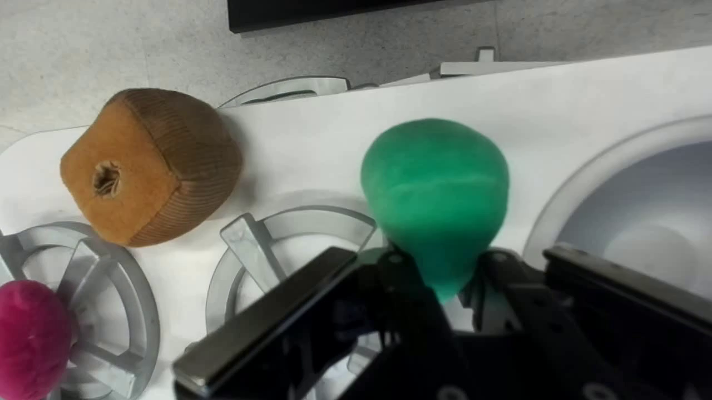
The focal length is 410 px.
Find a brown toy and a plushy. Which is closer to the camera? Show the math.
Brown toy: at (150, 161), depth ≈ 18.4 cm
Plushy: at (436, 189), depth ≈ 12.9 cm
Compare the depths: 12.9 < 18.4
Closer: plushy
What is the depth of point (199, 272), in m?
0.25
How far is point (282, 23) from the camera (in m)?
0.66
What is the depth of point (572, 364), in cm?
7.6
